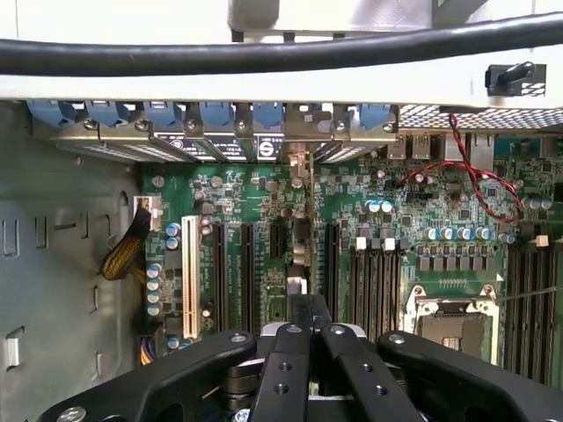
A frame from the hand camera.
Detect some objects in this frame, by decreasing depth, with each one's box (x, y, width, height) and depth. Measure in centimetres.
- green motherboard: [143, 141, 420, 244], 26.1 cm
- black yellow cable bundle: [140, 338, 15, 28], 22.4 cm
- black yellow cable bundle: [99, 207, 52, 74], 18.3 cm
- blue plastic clip: [359, 104, 32, 26], 13.3 cm
- blue plastic clip: [253, 103, 30, 25], 13.1 cm
- blue plastic clip: [200, 102, 33, 25], 13.0 cm
- blue plastic clip: [143, 101, 39, 26], 12.8 cm
- blue plastic clip: [85, 101, 45, 26], 12.6 cm
- blue plastic clip: [27, 100, 50, 27], 12.5 cm
- black toggle switch: [497, 62, 39, 23], 10.1 cm

